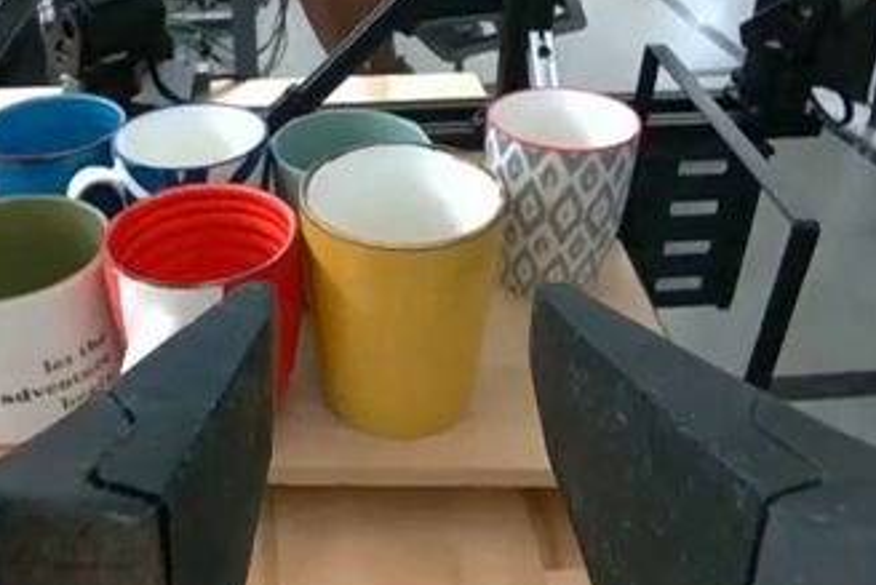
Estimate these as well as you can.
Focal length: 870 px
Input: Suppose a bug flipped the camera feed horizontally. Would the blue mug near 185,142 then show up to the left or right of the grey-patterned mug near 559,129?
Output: Right
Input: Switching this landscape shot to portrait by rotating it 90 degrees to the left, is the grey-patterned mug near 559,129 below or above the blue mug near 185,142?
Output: Above
